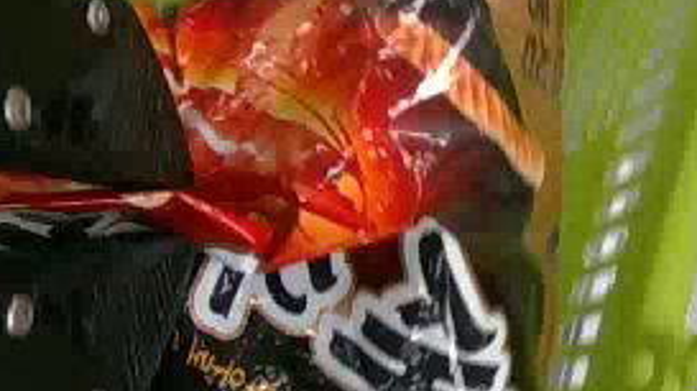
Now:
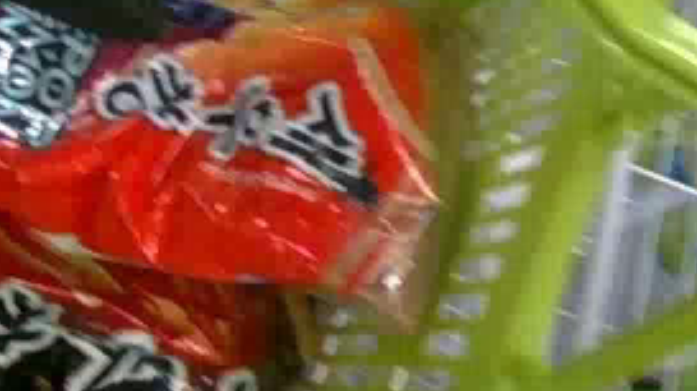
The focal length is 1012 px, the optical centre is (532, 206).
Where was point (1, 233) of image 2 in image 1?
out of view
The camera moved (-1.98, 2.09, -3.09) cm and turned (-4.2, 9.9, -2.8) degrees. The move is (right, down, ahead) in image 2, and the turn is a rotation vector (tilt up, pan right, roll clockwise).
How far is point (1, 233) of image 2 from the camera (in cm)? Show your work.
Same point in image 1: out of view, so can't triangulate
Depth by eye: about 30.0 cm
